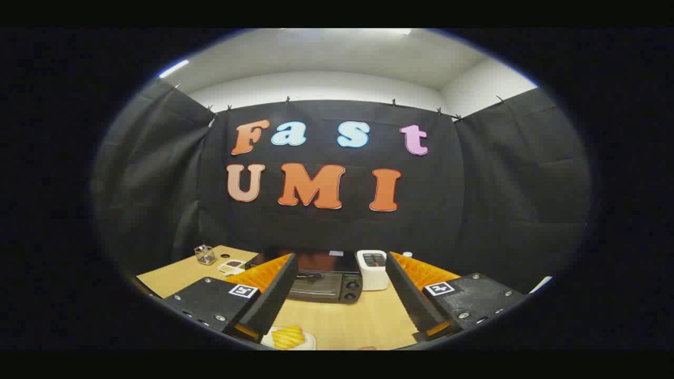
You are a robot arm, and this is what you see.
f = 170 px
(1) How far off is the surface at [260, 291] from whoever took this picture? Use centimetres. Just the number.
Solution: 7.2
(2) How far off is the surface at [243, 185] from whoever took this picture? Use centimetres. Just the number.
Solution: 105.0
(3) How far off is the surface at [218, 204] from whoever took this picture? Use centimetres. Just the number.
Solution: 103.9
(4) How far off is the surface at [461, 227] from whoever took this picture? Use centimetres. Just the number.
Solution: 103.6
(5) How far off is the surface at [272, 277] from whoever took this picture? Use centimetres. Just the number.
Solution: 9.8
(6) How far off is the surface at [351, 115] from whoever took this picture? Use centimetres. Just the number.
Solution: 111.0
